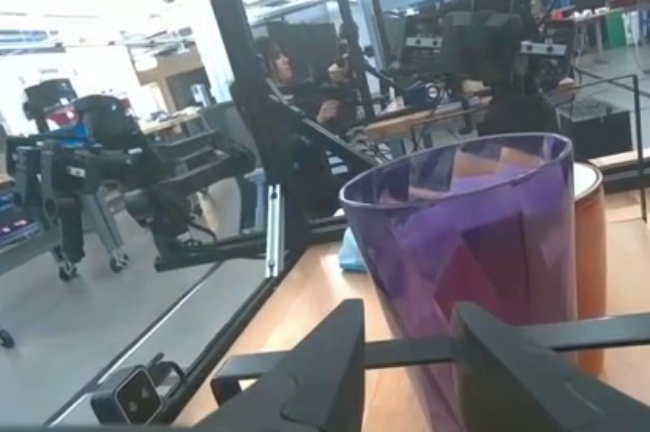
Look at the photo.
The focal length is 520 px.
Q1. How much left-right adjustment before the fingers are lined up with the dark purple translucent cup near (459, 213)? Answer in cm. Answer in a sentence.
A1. Measured left/right from the fingertips, the dark purple translucent cup near (459, 213) sits 2.7 cm right.

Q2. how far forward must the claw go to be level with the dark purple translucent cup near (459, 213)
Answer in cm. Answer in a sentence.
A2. Ignoring sideways offset, the dark purple translucent cup near (459, 213) is ahead of the fingertips along the tool axis by 8.2 cm.

